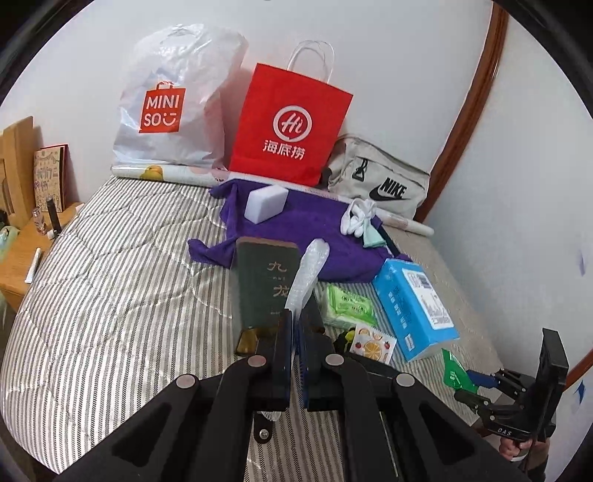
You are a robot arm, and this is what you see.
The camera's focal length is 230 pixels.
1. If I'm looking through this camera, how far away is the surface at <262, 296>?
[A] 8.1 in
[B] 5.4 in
[A]
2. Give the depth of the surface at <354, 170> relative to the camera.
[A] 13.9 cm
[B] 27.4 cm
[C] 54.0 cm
[C]
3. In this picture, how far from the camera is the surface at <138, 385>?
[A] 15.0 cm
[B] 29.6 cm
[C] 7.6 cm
[A]
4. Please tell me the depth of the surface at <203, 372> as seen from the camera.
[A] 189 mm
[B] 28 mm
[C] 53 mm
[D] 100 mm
[A]
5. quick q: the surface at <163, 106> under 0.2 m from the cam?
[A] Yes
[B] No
[B]
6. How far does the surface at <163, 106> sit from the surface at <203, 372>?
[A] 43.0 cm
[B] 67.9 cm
[A]
